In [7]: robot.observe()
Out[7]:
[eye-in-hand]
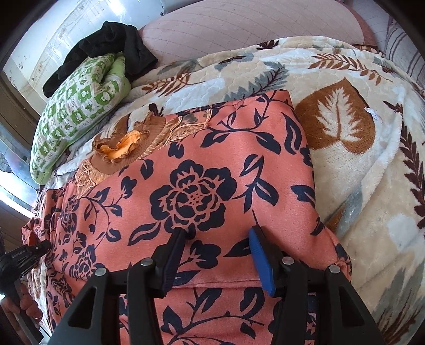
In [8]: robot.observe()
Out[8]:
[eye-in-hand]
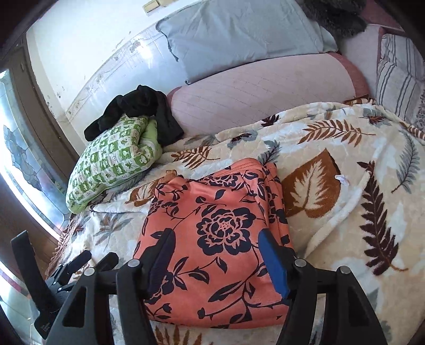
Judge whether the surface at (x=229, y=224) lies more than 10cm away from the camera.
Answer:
Yes.
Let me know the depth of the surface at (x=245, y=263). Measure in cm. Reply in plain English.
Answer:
Somewhere near 15.5cm.
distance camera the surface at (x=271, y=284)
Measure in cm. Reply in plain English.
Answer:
Somewhere near 12.3cm.
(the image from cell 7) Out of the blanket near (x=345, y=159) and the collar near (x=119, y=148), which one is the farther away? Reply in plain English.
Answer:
That would be the collar.
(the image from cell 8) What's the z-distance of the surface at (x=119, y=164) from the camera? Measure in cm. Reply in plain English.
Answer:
It's about 44.1cm away.
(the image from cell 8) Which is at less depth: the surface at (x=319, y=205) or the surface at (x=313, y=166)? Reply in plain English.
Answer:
The surface at (x=319, y=205) is the nearer one.
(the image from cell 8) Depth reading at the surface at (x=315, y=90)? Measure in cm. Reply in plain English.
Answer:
The camera is 35.5cm from the surface at (x=315, y=90).
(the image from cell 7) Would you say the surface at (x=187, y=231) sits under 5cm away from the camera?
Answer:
No.
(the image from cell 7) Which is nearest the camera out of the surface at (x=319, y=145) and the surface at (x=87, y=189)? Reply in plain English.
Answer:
Looks like the surface at (x=319, y=145).
